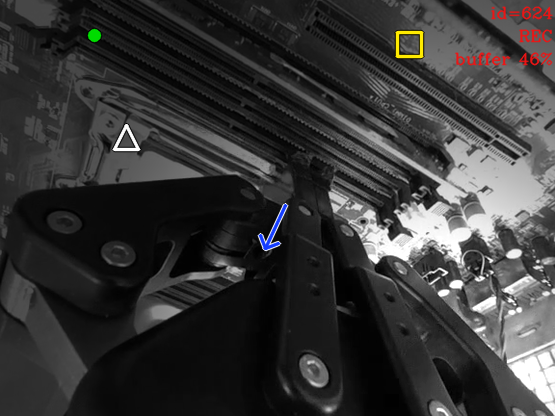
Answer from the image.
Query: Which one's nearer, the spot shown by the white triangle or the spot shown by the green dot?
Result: The spot shown by the green dot.
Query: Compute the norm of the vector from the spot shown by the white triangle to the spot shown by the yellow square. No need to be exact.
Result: 11 cm.
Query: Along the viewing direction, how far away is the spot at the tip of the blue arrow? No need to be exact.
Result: 11 cm.
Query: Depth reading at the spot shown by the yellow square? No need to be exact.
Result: 12 cm.
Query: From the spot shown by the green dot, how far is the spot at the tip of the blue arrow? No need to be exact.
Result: 9 cm.
